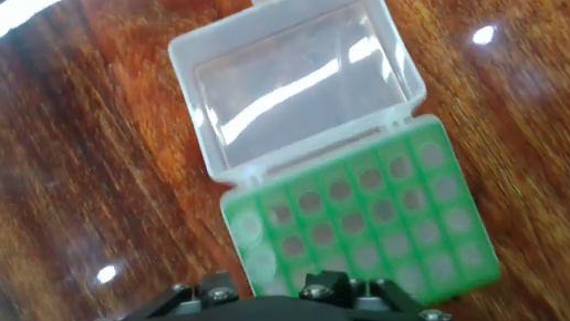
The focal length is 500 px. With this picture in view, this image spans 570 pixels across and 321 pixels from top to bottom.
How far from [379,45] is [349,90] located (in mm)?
39

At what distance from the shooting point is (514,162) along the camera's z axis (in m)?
0.39

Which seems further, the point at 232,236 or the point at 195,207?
the point at 195,207

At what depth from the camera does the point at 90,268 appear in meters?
0.40

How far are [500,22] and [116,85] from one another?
304 mm

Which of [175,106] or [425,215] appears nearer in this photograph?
[425,215]

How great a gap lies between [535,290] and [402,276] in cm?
19.1

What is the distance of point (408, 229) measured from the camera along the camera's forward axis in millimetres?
259

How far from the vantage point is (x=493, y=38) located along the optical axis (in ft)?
1.27

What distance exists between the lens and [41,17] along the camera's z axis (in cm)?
39.7

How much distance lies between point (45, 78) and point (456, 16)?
32.8cm

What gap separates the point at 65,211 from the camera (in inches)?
15.87

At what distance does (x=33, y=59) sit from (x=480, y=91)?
0.35m

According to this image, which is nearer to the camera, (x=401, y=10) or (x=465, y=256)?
(x=465, y=256)

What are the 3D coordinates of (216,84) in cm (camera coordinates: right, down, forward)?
(-5.3, -5.8, 38.1)

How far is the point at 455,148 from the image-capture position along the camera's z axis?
0.39 meters

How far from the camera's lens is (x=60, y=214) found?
1.323 ft

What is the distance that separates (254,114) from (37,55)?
0.18m

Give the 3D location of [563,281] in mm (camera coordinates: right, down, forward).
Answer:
(213, 92, 392)

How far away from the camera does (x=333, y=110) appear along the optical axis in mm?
378

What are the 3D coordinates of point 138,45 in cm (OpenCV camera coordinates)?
(-11.7, -9.1, 39.5)
